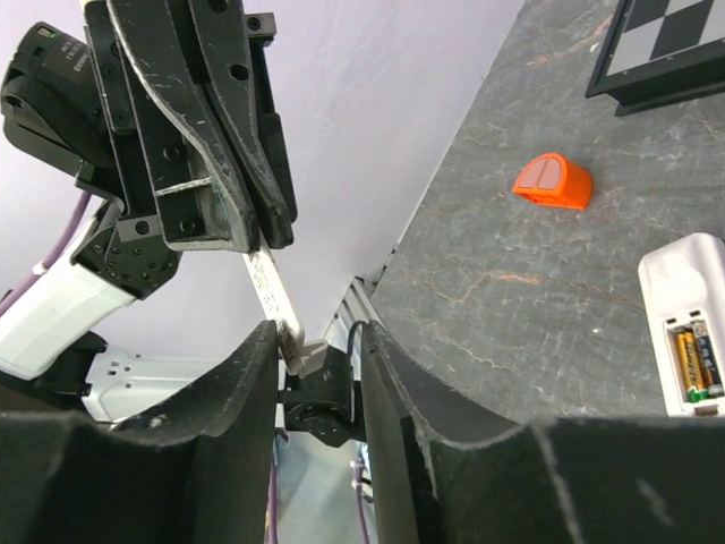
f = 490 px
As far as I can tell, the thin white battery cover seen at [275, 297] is 146 mm from the camera.
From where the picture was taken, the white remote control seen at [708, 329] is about 287 mm away.
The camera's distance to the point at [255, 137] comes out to 161 mm.
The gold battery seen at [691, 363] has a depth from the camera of 291 mm.
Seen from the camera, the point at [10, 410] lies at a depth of 416 mm.
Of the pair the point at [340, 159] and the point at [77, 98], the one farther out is the point at [340, 159].
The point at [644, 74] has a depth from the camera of 371 mm.
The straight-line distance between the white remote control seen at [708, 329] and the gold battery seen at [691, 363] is 21 mm.
